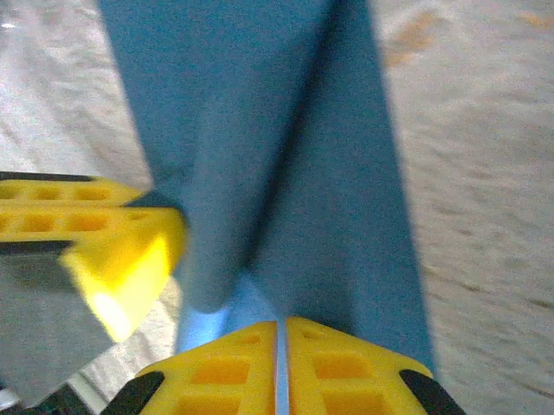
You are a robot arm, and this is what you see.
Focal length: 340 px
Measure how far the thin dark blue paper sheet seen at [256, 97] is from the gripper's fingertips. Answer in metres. 0.06 metres.
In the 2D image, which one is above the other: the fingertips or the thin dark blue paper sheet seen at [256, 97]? The thin dark blue paper sheet seen at [256, 97].
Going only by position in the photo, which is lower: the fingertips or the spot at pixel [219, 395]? The spot at pixel [219, 395].
